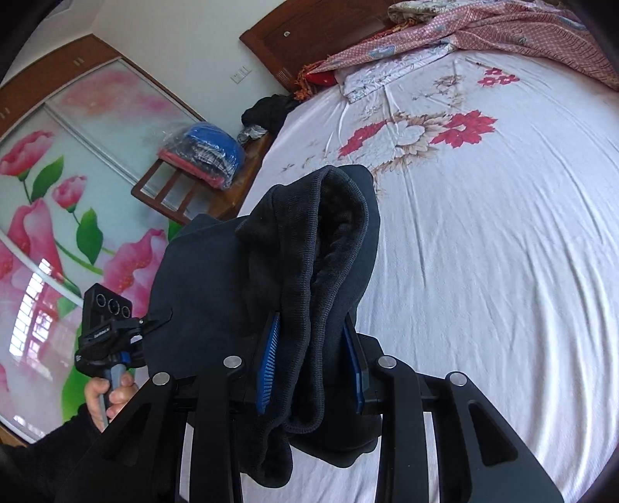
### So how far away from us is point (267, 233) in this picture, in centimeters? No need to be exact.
14 cm

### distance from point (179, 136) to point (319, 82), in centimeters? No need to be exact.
74 cm

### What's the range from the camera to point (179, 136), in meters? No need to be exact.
0.95 m

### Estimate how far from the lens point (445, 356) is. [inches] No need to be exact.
6 in

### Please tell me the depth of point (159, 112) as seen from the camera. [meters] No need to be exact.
1.33 m

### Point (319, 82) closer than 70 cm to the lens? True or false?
false

